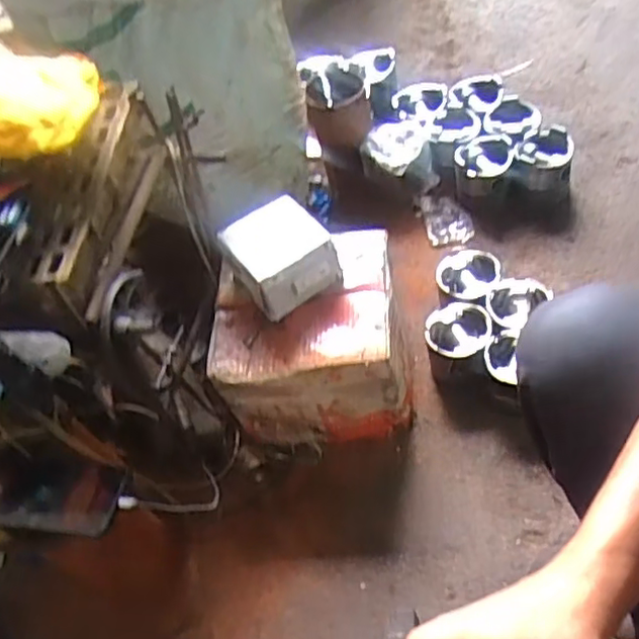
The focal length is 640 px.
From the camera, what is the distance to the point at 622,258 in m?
0.985

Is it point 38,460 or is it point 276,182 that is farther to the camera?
point 276,182

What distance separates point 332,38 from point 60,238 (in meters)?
1.182

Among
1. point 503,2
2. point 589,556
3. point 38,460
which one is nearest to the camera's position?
point 589,556

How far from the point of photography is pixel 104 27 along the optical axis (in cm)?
103.4

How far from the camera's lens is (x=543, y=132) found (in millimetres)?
1118

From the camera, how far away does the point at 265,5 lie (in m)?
1.124

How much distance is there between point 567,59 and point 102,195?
0.992 metres

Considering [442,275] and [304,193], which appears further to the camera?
[304,193]

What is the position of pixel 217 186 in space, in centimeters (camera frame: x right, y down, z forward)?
(-15.2, -20.2, 117.4)

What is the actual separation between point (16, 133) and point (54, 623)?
0.529m

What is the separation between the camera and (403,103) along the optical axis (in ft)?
4.097

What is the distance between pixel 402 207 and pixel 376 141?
0.371ft

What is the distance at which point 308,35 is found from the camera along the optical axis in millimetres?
1698

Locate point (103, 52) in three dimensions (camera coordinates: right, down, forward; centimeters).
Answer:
(-26.8, -33.5, 101.9)

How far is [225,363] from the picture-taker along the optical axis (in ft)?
2.649

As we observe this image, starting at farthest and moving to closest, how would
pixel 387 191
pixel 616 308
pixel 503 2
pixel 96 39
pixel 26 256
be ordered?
pixel 503 2
pixel 387 191
pixel 96 39
pixel 26 256
pixel 616 308

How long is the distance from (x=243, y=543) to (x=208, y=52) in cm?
70.5

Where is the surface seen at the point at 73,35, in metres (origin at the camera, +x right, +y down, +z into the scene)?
(-0.317, -0.367, 1.064)

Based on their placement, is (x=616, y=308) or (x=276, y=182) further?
(x=276, y=182)

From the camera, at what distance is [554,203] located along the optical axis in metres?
1.069

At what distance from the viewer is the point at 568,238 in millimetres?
1042

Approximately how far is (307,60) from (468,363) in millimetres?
736
